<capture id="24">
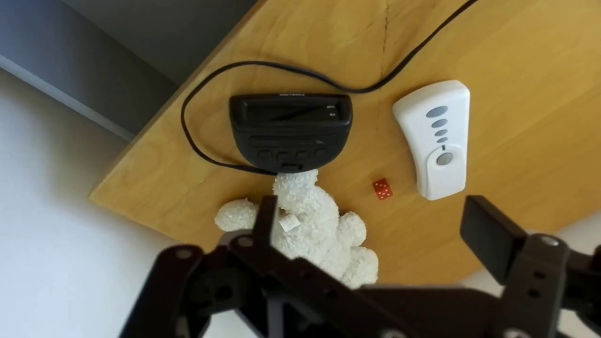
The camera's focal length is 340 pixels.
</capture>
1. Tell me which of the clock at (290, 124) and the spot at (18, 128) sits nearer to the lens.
the clock at (290, 124)
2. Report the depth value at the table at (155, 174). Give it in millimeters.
332 mm
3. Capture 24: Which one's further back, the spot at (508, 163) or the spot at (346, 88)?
the spot at (508, 163)
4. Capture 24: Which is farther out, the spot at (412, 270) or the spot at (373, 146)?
the spot at (412, 270)
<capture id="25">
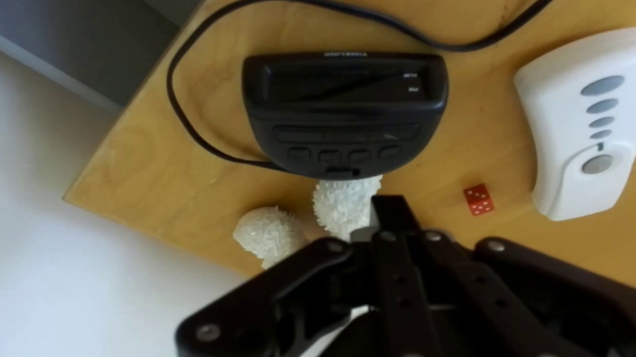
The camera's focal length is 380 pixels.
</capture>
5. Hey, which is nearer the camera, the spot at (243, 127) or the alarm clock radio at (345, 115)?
the alarm clock radio at (345, 115)
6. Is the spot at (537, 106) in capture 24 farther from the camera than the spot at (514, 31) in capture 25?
yep
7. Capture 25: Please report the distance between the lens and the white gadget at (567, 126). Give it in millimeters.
194 mm
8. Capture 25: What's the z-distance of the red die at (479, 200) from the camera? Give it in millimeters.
268 mm
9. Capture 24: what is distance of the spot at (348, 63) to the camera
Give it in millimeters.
281 mm
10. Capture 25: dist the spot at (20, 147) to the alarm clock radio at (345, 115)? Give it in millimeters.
301 mm
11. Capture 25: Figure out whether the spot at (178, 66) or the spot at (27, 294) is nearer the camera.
the spot at (178, 66)
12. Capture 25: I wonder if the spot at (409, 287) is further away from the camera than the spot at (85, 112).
nope
